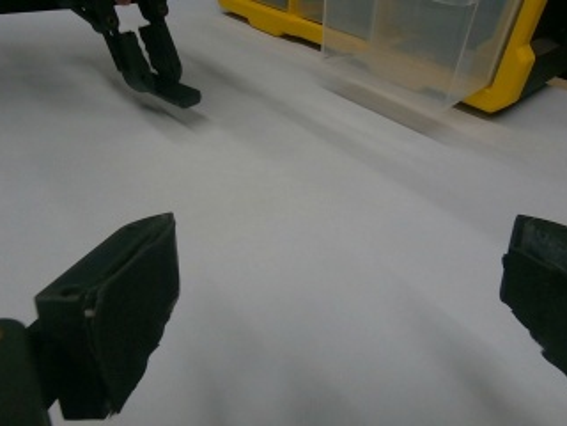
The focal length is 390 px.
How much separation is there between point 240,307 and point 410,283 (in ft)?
0.251

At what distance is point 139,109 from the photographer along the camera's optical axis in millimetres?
293

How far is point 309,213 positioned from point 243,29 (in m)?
0.340

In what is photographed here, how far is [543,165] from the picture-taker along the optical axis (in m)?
0.251

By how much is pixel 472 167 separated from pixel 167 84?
0.703ft

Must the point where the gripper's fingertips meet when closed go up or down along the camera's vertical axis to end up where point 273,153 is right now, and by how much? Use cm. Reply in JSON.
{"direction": "up", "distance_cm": 4.5}

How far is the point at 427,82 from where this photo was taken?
25.0 centimetres

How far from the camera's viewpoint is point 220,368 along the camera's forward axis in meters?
0.140

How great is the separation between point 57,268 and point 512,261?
0.176 m

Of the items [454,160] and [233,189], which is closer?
[233,189]

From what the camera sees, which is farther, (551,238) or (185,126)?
(185,126)

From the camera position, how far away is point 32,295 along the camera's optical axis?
0.163 metres

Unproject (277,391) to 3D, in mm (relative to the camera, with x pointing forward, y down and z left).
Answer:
(134, 62, 2)

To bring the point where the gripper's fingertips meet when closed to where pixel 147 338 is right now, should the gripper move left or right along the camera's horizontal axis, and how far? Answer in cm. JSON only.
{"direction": "left", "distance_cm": 4.1}

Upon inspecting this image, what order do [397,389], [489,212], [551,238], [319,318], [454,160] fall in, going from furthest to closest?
[454,160], [489,212], [319,318], [397,389], [551,238]

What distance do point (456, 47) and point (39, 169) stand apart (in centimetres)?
25.7

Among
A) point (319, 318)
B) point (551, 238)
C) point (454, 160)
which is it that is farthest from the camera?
point (454, 160)

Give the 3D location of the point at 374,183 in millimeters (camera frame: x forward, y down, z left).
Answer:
(230, -18, -55)

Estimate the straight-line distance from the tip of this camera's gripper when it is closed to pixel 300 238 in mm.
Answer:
81

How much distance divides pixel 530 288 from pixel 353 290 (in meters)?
0.092

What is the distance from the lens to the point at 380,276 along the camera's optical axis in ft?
0.575

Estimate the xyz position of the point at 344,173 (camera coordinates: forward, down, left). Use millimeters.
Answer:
(238, -25, -38)

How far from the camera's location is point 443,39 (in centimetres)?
22.7

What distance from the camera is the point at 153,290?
8.1 centimetres

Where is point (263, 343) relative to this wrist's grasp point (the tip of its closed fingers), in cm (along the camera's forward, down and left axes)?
(3.6, 4.3, 2.2)

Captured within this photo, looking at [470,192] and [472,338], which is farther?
[470,192]

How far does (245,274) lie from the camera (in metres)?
0.174
